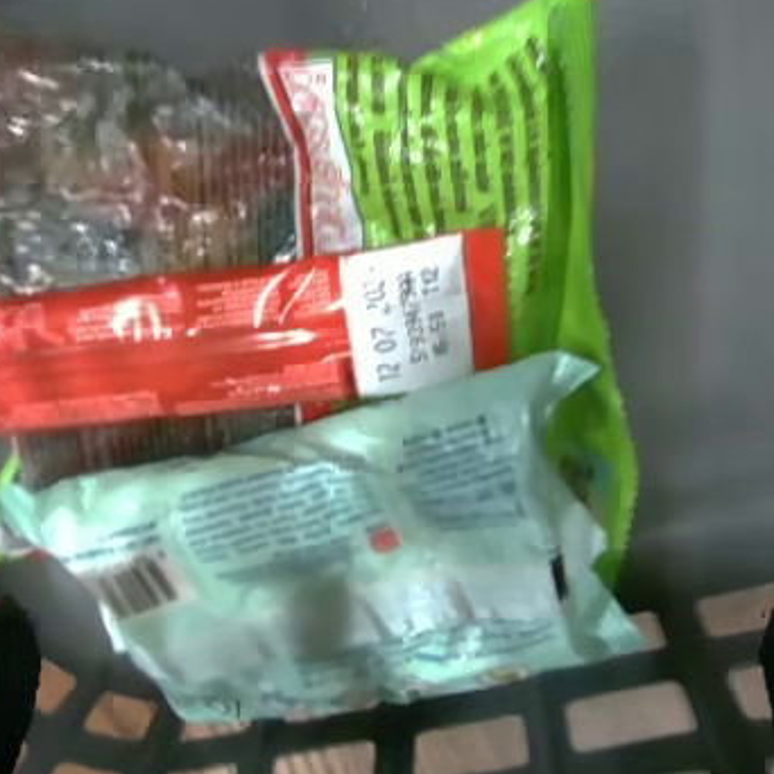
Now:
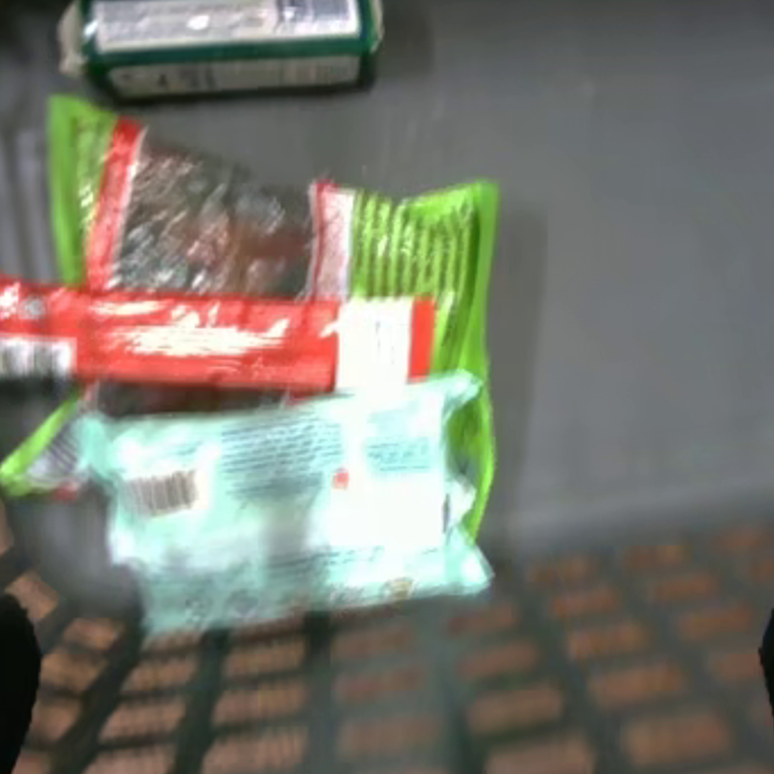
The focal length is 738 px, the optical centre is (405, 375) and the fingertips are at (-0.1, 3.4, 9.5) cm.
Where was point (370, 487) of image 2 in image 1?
[430, 549]
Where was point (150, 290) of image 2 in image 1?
[45, 289]
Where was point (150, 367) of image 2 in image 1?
[67, 408]
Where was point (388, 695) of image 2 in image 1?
out of view
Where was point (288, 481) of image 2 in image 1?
[300, 553]
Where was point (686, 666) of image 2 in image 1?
out of view
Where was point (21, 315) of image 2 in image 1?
out of view
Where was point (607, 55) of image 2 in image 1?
out of view
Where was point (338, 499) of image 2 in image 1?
[384, 568]
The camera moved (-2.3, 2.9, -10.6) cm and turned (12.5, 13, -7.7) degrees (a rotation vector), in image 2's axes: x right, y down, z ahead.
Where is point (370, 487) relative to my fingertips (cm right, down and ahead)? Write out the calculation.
In image 1: (430, 549)
Lens distortion: small
With the camera's turn undone = (430, 549) rotated by (-12.5, -13, 7.7) degrees = (218, 728)
Disparity in y = 728 - 487 = 241 px
Pixels from centre = 728 - 375 = 353 px
Depth = (focal length * move down - pixels from centre * move ahead) / disparity = (738 * 2.9 - 353 * (-10.6)) / 241 = (2140.2 - (-3741.8)) / 241 = 5882 / 241 = 24.4 cm
Right of the camera = (x - centre x) * depth / focal length = (370 - 405) * 24.4 / 738 = -1.2 cm
Down from the camera = (y - centre y) * depth / focal length = (487 - 375) * 24.4 / 738 = 3.7 cm
Offset = (right, down, depth) - fingertips = (-1.2, 3.7, 24.4) - (-0.1, 3.4, 9.5) = (-1.1, 0.3, 14.9) cm
Between the fingers? no
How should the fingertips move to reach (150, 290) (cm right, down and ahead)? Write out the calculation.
In image 1: (45, 289)
Lens distortion: small
With the camera's turn undone = (45, 289) rotated by (-12.5, -13, 7.7) degrees = (-181, 383)
Disparity in x = -181 - 150 = -331 px
Pixels from centre = -181 - 405 = -586 px
Depth = (focal length * move right - pixels from centre * move ahead) / disparity = (738 * (-2.3) - (-586) * (-10.6)) / (-331) = (-1697.4 - 6211.6) / (-331) = -7909 / (-331) = 23.9 cm
Right of the camera = (x - centre x) * depth / focal length = (150 - 405) * 23.9 / 738 = -8.3 cm
Down from the camera = (y - centre y) * depth / focal length = (290 - 375) * 23.9 / 738 = -2.8 cm
Offset = (right, down, depth) - fingertips = (-8.3, -2.8, 23.9) - (-0.1, 3.4, 9.5) = (-8.2, -6.2, 14.4) cm
Between the fingers? no
